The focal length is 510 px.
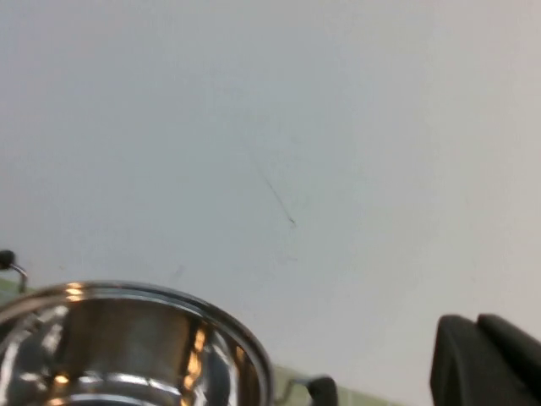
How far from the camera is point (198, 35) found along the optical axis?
545 mm

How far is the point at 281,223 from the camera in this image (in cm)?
59.4

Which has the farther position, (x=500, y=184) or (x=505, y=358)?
(x=500, y=184)

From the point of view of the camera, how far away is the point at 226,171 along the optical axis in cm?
58.6

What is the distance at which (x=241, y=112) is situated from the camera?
0.563 meters

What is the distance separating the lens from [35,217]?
0.654 metres

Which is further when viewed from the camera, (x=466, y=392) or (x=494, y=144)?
(x=494, y=144)

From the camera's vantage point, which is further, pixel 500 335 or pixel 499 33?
pixel 499 33

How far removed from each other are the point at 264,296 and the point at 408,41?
1.082 ft

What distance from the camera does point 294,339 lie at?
0.641 metres

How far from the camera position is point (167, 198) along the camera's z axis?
2.006ft

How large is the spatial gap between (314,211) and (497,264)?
207 mm

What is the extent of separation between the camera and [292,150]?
1.855ft

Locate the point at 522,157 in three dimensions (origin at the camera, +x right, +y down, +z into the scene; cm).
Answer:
(25.7, -5.7, 52.3)

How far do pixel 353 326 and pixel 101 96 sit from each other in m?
0.399

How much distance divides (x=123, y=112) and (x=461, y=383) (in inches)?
21.77

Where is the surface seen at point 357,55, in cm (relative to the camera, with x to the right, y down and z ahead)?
(9.0, -16.1, 52.4)

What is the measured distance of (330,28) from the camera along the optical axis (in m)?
0.522

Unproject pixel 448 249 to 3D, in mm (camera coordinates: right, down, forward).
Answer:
(199, 40, 571)

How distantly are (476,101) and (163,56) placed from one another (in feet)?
1.076

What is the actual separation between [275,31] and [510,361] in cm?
48.9
